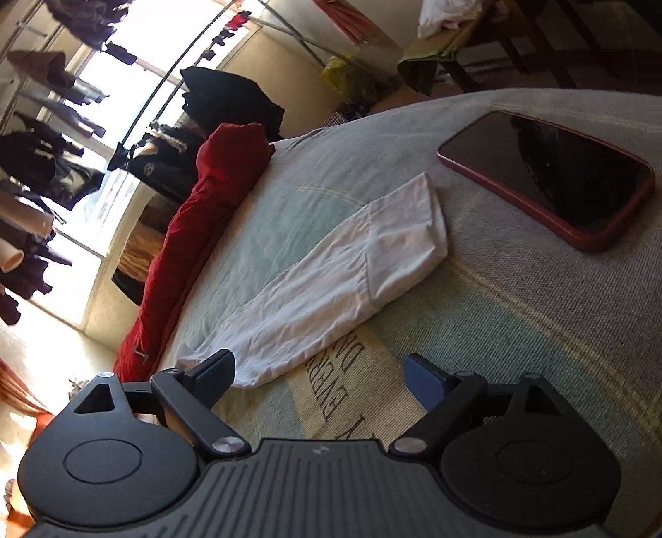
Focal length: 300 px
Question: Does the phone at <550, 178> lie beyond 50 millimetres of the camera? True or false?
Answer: true

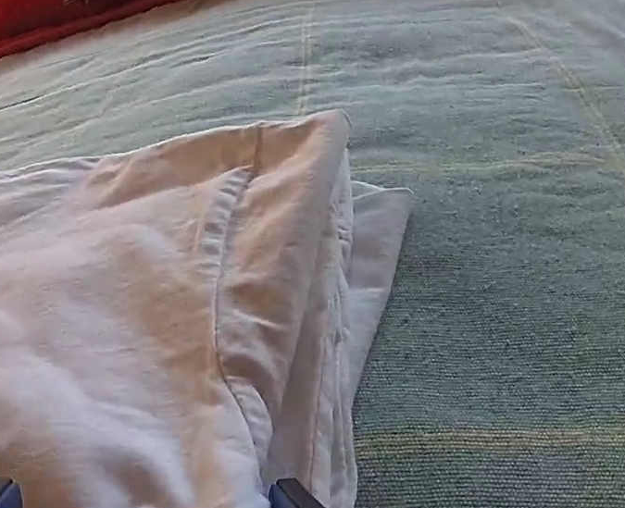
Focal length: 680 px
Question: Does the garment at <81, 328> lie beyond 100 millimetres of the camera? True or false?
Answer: true

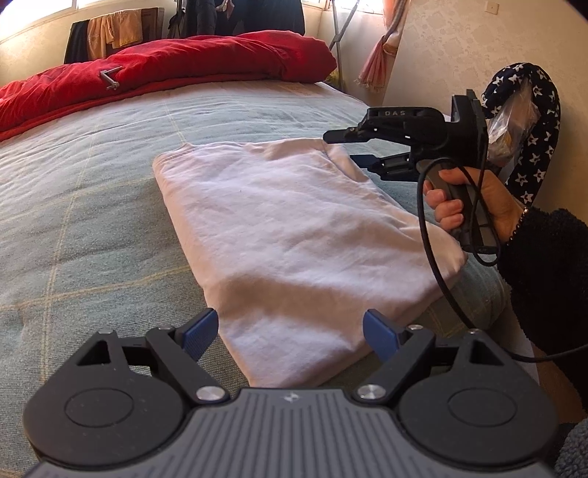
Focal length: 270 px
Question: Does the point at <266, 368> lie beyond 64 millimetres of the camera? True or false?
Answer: true

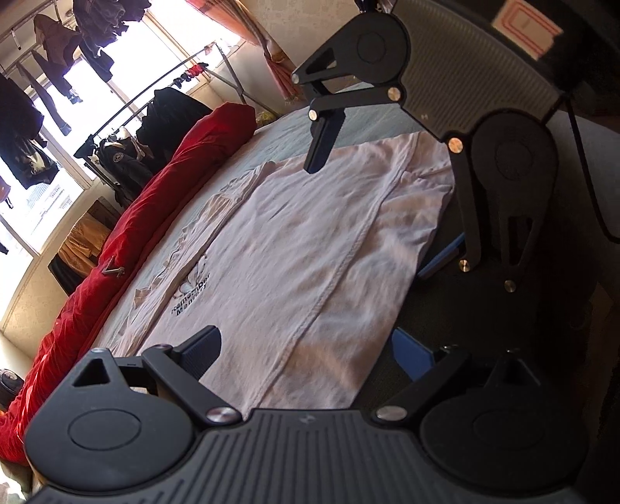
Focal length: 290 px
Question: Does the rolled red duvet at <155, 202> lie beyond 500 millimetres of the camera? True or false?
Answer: true

